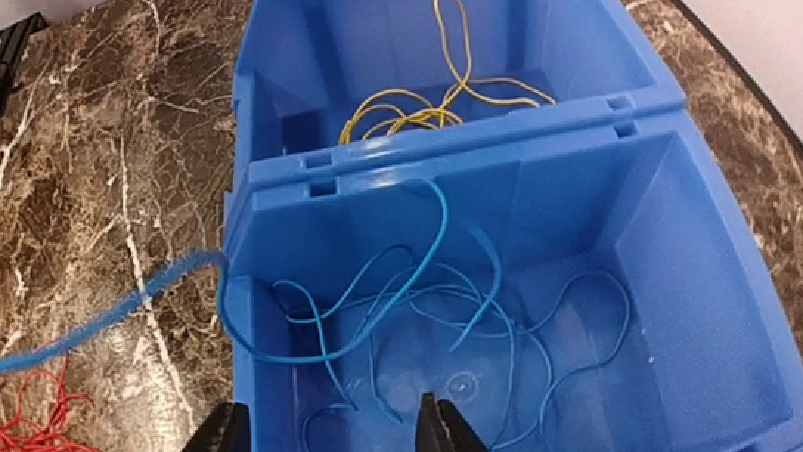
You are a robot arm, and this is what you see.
How much further along its pointing direction must the tool tip go to reach the level of the blue bin at (701,399)? Answer in mm. Reply in plain English.
Around 50 millimeters to go.
In image space from the wrist cam, does the gripper go up or down toward the blue bin at (701,399)? Reply in plain English.
It has to go down to point at the blue bin at (701,399).
